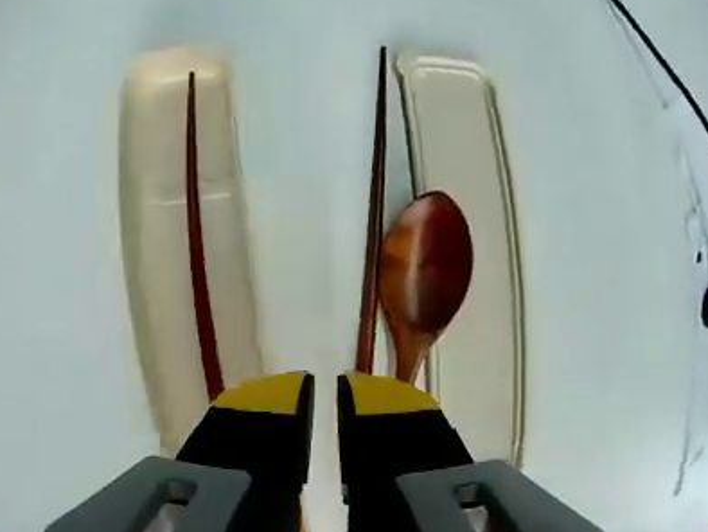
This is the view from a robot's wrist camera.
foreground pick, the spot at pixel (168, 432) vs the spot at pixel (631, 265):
the spot at pixel (168, 432)
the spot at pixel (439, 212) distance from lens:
15.3 centimeters
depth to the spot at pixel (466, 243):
15.6 centimeters
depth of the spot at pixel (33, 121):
13.6 centimeters
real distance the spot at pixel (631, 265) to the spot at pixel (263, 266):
23.3 centimeters
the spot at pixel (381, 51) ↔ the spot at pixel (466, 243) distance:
11.1 centimeters
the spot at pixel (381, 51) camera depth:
17.7 centimeters
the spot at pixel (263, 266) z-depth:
16.1 centimeters
